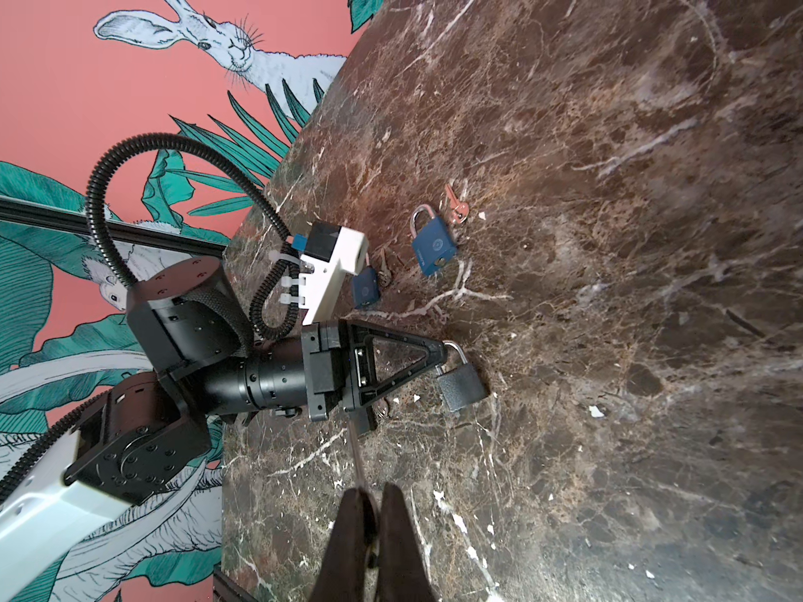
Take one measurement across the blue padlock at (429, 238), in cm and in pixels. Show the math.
Physical size ≈ 3.5 cm
Edges: (412, 246), (447, 230)
Size in pixels = √((447 - 412)² + (246 - 230)²) = 38 px
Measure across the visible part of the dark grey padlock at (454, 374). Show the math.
Physical size ≈ 3.1 cm
Edges: (438, 382), (473, 365)
Size in pixels = √((473 - 438)² + (382 - 365)²) = 39 px
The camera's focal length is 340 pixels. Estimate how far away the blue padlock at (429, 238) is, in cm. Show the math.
Distance from the camera = focal length · physical size / size in pixels = 340 · 3.5 / 38 = 31.3 cm
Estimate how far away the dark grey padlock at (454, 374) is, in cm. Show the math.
Distance from the camera = focal length · physical size / size in pixels = 340 · 3.1 / 39 = 27.0 cm
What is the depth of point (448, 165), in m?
0.314
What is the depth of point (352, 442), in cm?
39.1
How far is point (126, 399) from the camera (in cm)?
26.2
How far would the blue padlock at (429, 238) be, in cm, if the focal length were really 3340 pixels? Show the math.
Distance from the camera = focal length · physical size / size in pixels = 3340 · 3.5 / 38 = 307.6 cm
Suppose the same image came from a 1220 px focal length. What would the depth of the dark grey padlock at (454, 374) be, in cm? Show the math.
Distance from the camera = focal length · physical size / size in pixels = 1220 · 3.1 / 39 = 97.0 cm
